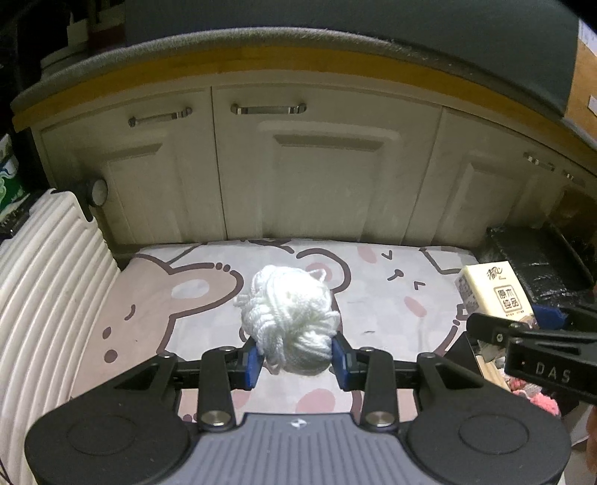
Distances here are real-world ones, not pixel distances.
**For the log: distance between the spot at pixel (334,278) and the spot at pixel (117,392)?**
The distance is about 414 mm.

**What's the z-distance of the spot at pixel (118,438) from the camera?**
I'd estimate 45 mm.

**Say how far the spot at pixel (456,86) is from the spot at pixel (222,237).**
It comes to 472 mm.

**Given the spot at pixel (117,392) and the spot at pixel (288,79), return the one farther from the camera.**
It's the spot at pixel (288,79).

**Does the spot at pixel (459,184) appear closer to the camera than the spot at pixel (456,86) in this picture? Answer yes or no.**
no

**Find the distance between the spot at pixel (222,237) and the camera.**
It's 508 mm away.

